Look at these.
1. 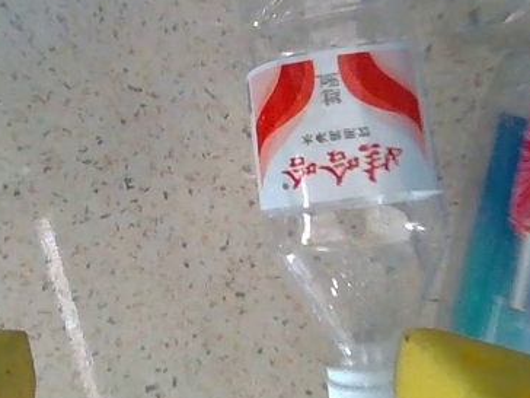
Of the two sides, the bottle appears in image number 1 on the right.
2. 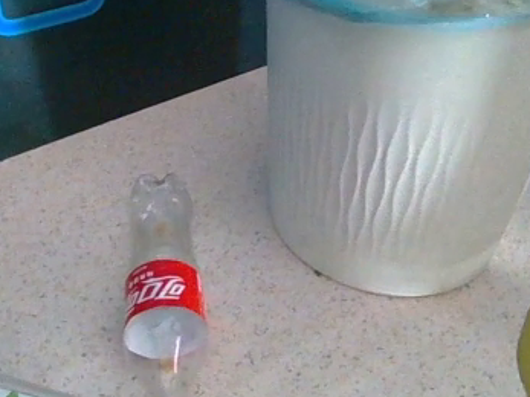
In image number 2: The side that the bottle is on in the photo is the left.
